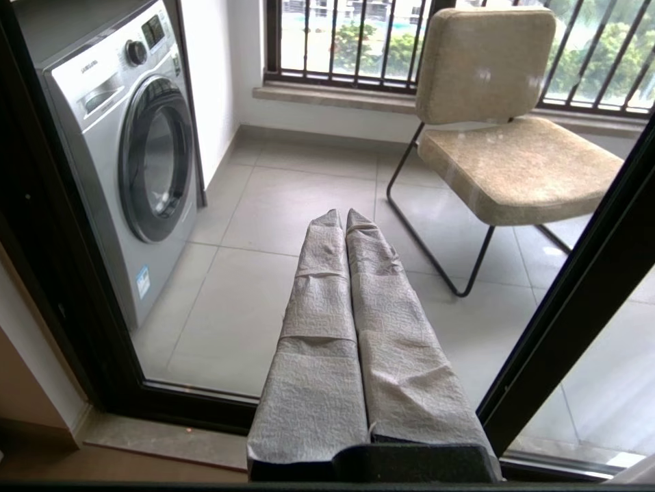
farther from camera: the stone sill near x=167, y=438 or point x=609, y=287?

stone sill near x=167, y=438

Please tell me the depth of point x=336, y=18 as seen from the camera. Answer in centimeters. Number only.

204.9

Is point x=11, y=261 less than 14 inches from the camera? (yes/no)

No.

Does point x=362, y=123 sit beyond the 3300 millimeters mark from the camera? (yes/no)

No.

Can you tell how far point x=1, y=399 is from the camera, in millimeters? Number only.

960

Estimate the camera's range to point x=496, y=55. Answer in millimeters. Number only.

1642

